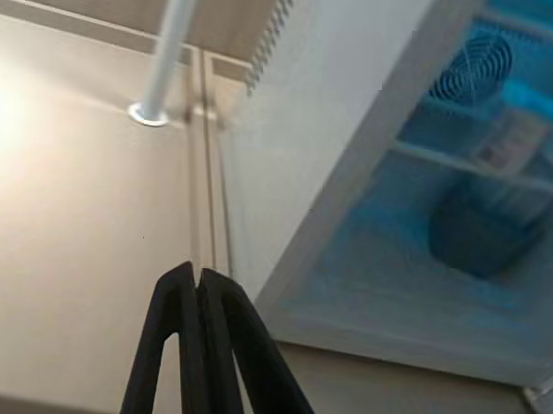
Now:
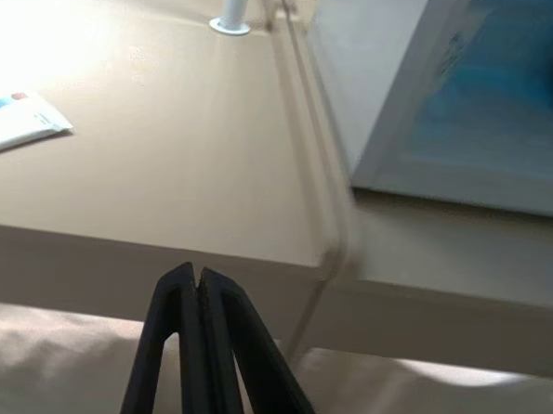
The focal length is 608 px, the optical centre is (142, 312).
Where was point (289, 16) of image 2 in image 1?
[207, 113]
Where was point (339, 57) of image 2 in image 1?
[243, 189]
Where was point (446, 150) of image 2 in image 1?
[328, 306]
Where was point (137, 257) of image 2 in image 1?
[26, 408]
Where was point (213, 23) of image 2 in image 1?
[131, 110]
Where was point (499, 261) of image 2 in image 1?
out of view
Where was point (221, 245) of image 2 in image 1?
[109, 399]
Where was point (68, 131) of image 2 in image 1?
out of view
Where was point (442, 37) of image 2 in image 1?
[326, 231]
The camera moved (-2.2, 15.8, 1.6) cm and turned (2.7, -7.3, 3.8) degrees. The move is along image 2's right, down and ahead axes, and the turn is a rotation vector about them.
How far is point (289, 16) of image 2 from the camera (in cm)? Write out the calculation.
In image 1: (207, 113)
Lens distortion: small
With the camera's turn undone = (207, 113) rotated by (-2.7, 7.3, -3.8) degrees = (273, 134)
Disparity in y = 134 - 16 = 118 px
Pixels from centre = 134 - 312 = -178 px
Depth = (focal length * move down - pixels from centre * move ahead) / disparity = (608 * 15.8 - (-178) * 1.6) / 118 = (9606.4 - (-284.8)) / 118 = 9891.2 / 118 = 83.8 cm
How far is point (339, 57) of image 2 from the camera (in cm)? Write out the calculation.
In image 1: (243, 189)
Lens distortion: small
With the camera's turn undone = (243, 189) rotated by (-2.7, 7.3, -3.8) degrees = (316, 206)
Disparity in y = 206 - 57 = 149 px
Pixels from centre = 206 - 312 = -106 px
Depth = (focal length * move down - pixels from centre * move ahead) / disparity = (608 * 15.8 - (-106) * 1.6) / 149 = (9606.4 - (-169.6)) / 149 = 9776 / 149 = 65.6 cm
